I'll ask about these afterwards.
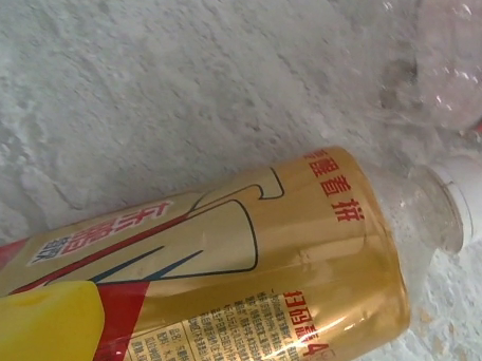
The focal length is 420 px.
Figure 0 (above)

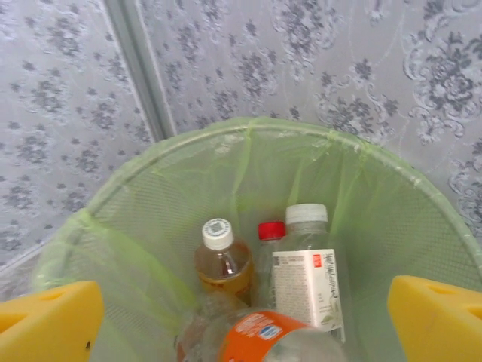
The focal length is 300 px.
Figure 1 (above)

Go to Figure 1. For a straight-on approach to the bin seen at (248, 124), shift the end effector 0.6 centimetres right and 0.7 centimetres up.
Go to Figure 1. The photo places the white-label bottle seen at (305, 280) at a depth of 25.0 centimetres.
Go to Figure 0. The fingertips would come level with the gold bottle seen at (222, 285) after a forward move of 0.9 centimetres.
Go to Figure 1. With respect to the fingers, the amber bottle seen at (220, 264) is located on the left.
